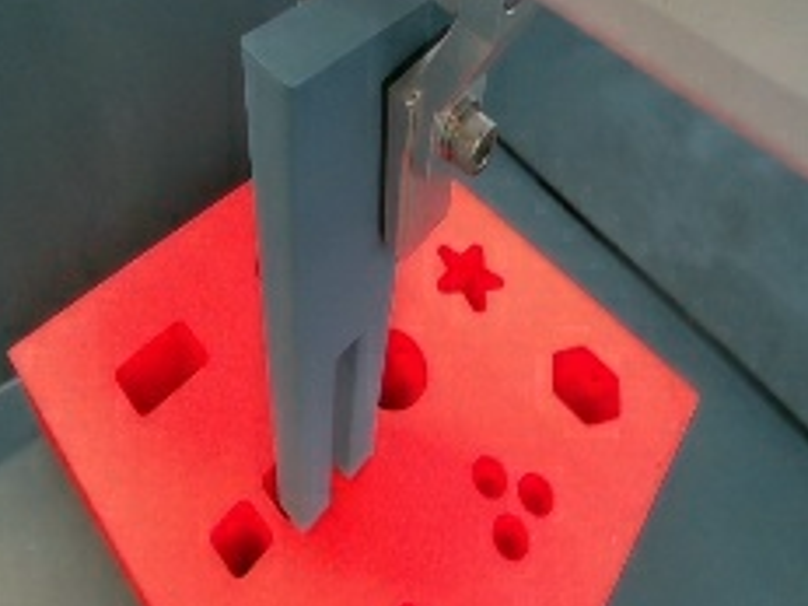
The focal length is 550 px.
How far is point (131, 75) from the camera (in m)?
0.272
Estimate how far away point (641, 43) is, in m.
0.065
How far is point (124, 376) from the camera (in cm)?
23.8
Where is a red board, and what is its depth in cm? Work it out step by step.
Location: (522, 453)
Endpoints: (144, 605), (625, 332)
Span in the image = sqrt((625 - 144)**2 + (605 - 332)**2) = 553 px
Actual span ~ 24.0 cm
Distance from the camera = focal length * actual span / span in the image = 550 * 24.0 / 553 = 23.9 cm
